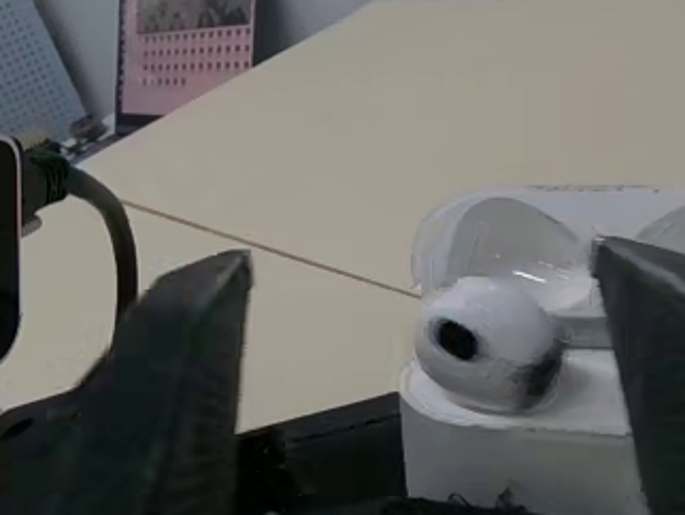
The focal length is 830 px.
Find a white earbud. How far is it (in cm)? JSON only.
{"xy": [488, 345], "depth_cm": 9.7}
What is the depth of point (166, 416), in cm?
7.7
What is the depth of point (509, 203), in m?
0.109
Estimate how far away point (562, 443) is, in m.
0.093
